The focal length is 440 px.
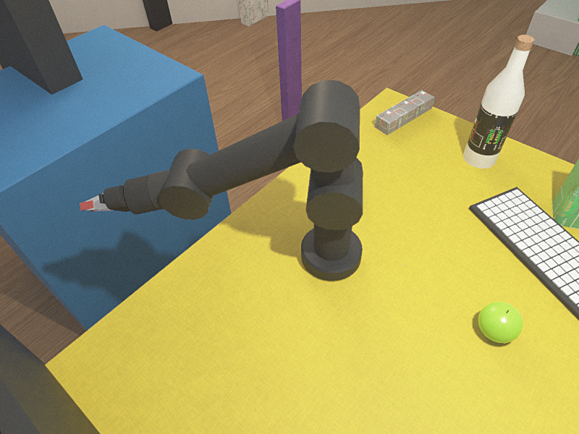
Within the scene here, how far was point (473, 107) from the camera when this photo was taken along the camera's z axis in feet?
8.704

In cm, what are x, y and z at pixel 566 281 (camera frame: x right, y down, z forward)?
(51.3, 12.0, 81.6)

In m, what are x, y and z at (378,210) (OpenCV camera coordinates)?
(0.196, -0.015, 0.968)

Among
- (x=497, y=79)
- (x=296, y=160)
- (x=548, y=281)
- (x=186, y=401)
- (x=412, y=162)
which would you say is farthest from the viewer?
(x=412, y=162)

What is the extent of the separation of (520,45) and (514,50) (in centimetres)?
1.8

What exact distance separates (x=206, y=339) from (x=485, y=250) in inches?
22.57

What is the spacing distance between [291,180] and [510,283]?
0.508 m

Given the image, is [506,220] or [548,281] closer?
[548,281]

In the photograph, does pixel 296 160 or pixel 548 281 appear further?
pixel 548 281

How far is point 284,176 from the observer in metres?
1.047

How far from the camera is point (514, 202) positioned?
0.948 meters

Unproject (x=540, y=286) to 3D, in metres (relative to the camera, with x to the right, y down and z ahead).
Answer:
(0.472, 0.132, 0.830)

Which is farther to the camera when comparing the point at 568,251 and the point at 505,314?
the point at 568,251

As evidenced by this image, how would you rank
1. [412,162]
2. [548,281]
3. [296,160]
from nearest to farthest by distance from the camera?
[296,160]
[548,281]
[412,162]

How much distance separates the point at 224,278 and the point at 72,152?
2.146ft

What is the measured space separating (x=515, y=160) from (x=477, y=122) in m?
0.162

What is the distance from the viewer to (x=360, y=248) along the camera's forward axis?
85.8 centimetres

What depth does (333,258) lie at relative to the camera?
0.835 m

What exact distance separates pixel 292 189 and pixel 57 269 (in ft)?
2.751

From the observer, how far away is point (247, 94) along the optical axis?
281.7cm

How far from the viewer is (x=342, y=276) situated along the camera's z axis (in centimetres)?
84.2

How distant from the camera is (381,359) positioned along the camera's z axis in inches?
29.42

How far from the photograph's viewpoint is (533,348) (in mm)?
752
